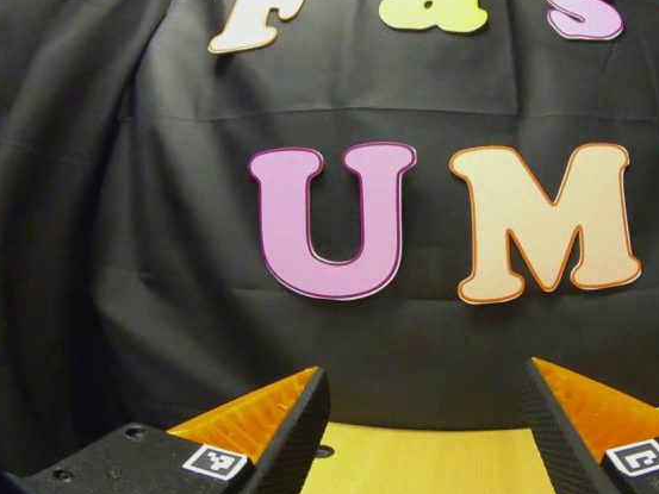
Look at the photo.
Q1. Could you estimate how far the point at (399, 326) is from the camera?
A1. 0.64 m

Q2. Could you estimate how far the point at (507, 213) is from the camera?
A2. 0.58 m

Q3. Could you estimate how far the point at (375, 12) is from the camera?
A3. 0.68 m

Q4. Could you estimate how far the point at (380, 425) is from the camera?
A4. 0.67 m

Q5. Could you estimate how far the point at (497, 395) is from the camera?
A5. 0.61 m

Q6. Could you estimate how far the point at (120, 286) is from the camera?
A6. 0.74 m

